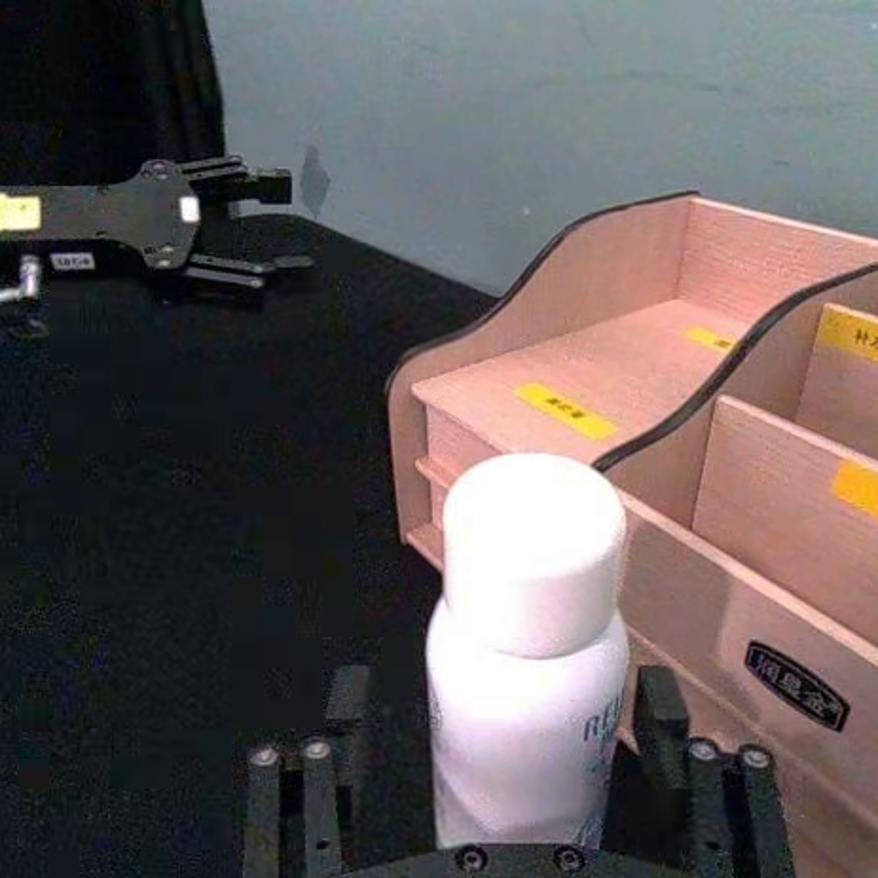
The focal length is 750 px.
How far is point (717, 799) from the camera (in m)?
0.127
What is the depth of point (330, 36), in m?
0.697
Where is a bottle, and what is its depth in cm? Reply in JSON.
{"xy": [526, 634], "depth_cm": 13.7}
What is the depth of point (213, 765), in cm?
25.8
